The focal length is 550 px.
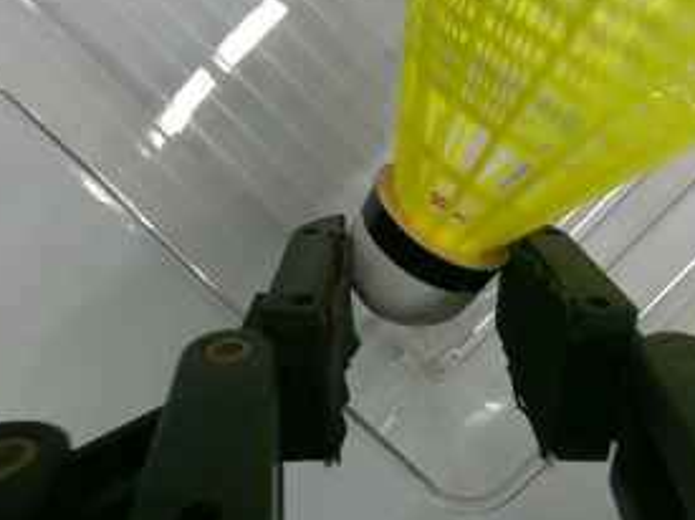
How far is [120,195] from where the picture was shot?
172 mm

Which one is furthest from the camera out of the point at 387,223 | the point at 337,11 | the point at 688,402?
the point at 337,11

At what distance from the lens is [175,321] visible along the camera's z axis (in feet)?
0.579

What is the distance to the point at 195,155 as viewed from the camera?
0.170m

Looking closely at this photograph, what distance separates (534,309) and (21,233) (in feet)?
0.521

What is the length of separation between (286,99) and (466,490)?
139mm

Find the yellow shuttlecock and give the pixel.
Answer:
[597,66]

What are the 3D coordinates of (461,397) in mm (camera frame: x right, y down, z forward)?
(37, 45, 178)

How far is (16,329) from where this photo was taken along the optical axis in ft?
0.585

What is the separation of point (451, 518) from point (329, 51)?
0.156 meters

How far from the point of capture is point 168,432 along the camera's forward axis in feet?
0.189

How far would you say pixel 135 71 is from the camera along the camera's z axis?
16.7cm

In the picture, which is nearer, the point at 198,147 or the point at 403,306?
the point at 403,306

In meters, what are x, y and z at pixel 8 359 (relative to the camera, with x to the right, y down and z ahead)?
(-0.107, 0.032, 0.180)

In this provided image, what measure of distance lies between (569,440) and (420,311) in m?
0.031

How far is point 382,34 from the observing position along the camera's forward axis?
0.164 m

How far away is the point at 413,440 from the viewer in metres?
0.180

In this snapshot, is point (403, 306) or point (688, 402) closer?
point (688, 402)
